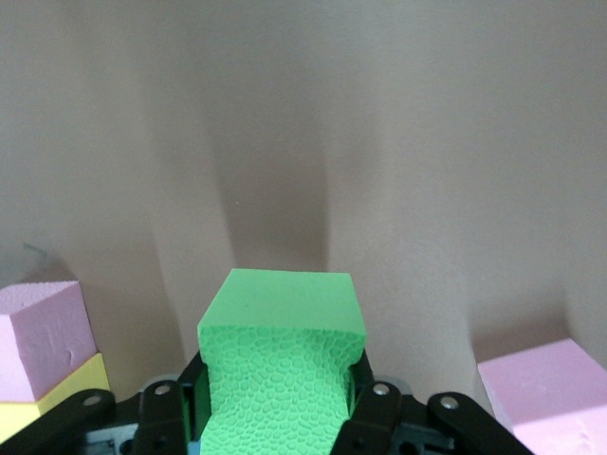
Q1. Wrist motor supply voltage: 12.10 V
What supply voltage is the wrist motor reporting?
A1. The wrist motor is reporting a supply voltage of 12.10 V.

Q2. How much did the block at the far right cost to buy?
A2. The photo doesn't show what that block cost, so I can't tell.

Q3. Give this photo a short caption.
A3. Gripper among colourful foam blocks

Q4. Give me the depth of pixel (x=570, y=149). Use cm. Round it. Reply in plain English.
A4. Pixel (x=570, y=149) is at a depth of 22 cm.

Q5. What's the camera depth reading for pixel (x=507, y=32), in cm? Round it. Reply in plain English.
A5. The z-distance from the camera to pixel (x=507, y=32) is 21 cm.

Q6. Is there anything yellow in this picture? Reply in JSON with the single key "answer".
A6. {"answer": "yes"}

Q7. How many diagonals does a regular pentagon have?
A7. A regular pentagon has five diagonals.

